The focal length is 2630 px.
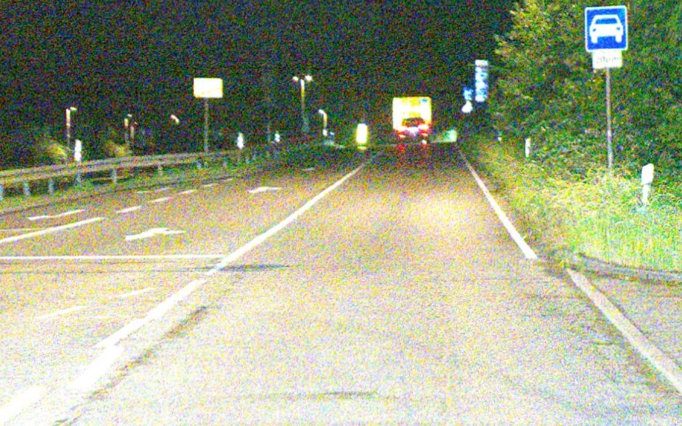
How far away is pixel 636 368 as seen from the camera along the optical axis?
1778cm

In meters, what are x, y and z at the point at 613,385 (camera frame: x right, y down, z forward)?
(1.71, 1.08, 16.63)

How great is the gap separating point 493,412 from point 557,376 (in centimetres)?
219

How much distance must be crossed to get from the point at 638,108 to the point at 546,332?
2365 cm

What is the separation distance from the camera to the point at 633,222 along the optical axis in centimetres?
2880

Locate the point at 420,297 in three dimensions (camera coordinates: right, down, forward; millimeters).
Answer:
(767, 806, 25333)

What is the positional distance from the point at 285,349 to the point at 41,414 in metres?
4.71

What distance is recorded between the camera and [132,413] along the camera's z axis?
49.2ft

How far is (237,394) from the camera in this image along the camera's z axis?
53.0ft

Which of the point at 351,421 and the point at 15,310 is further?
the point at 15,310

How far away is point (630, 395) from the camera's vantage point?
16.0 m

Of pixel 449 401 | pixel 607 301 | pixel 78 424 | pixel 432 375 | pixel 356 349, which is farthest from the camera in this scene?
pixel 607 301

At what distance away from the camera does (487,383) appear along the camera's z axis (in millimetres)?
16907

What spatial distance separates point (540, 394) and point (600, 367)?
1783 mm

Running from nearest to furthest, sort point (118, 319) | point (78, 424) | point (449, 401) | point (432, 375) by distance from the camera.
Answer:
point (78, 424)
point (449, 401)
point (432, 375)
point (118, 319)

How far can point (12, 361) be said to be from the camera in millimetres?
18110

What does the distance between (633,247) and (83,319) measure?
7896 mm

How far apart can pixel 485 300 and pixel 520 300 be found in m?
0.33

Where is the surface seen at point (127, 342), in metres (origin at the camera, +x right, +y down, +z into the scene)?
(-1.62, 0.98, 19.92)

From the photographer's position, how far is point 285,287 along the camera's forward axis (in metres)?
27.1

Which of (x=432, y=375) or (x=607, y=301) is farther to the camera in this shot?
(x=607, y=301)

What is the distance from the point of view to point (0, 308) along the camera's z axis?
2352cm

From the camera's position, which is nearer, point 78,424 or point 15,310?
point 78,424
